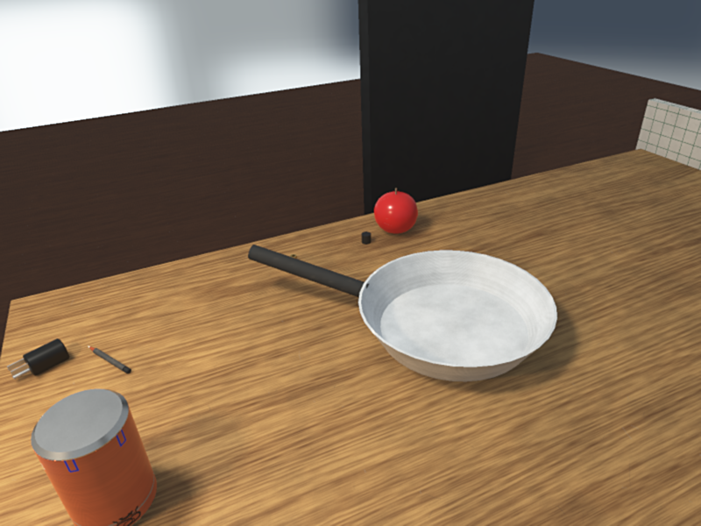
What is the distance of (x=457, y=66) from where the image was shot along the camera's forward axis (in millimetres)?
2374

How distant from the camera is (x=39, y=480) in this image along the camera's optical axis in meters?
0.509

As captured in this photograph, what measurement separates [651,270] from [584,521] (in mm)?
452

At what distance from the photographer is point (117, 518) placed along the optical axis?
1.472 ft

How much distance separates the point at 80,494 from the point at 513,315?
521mm

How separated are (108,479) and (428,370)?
331 mm

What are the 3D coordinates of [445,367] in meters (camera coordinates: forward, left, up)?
(0.564, -0.102, -0.112)

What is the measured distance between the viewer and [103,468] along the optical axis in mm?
418

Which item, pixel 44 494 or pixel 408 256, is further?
pixel 408 256

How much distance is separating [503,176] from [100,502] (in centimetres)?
266.4

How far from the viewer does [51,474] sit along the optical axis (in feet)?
1.360

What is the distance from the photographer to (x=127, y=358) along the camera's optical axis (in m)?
0.653

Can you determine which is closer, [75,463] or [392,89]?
[75,463]

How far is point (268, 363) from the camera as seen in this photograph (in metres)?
0.636

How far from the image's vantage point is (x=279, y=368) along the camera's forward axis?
62.7cm

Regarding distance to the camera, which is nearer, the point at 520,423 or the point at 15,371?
the point at 520,423

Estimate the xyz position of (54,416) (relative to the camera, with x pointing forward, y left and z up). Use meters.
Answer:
(0.432, 0.243, -0.126)
